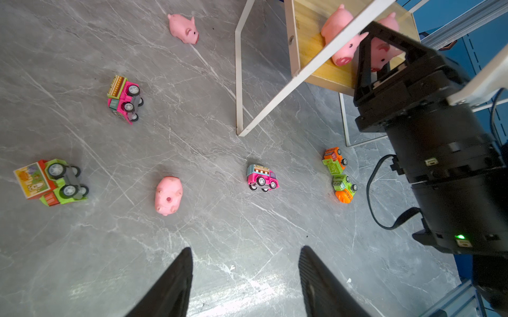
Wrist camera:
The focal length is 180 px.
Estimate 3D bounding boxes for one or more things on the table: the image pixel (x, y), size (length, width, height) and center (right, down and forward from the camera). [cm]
1. pink toy truck: [124, 100], [4.8, 3.5, 3.0], [-16.5, -6.8, 22.4] cm
2. pink toy truck: [258, 176], [4.7, 3.4, 3.2], [1.1, 3.1, 29.2] cm

